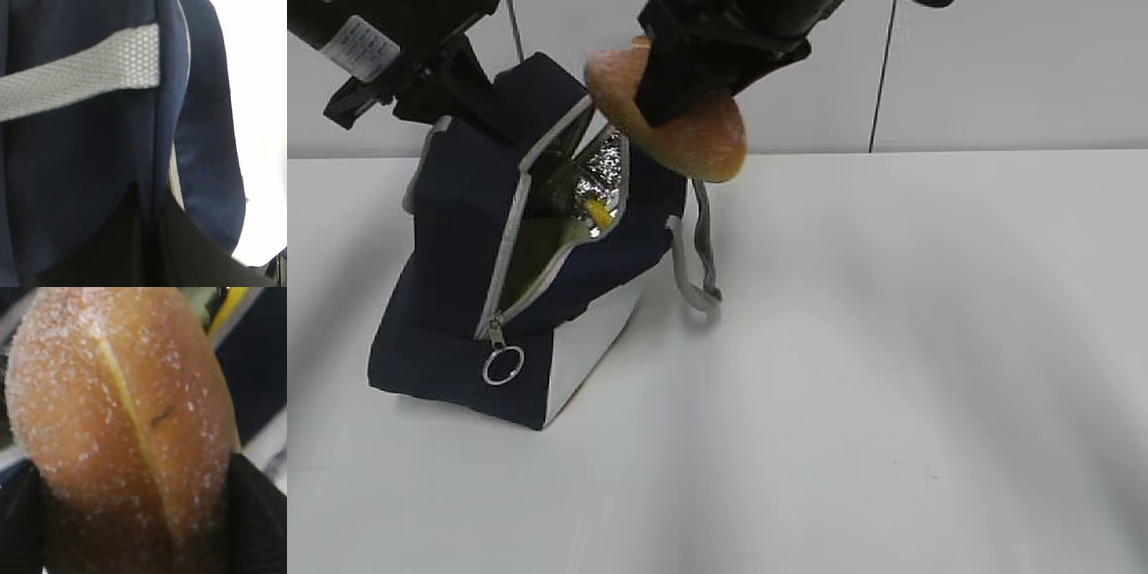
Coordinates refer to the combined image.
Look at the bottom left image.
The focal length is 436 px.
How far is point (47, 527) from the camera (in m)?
0.105
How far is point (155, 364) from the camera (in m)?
0.097
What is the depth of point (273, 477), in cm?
34.7
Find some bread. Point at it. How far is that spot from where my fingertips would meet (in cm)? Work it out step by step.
Where the fingertips would meet: at (134, 484), depth ≈ 12.1 cm
Bread: at (124, 428), depth ≈ 9.4 cm
Ahead = object depth − fingertip depth = 9.4 − 12.1 = -2.7 cm
Right of the fingertips ≈ -0.2 cm
Down from the fingertips ≈ -1.8 cm
Distance = √(ahead² + right² + down²) = √((-2.7)² + (-0.2)² + (-1.8)²) = 3.3 cm
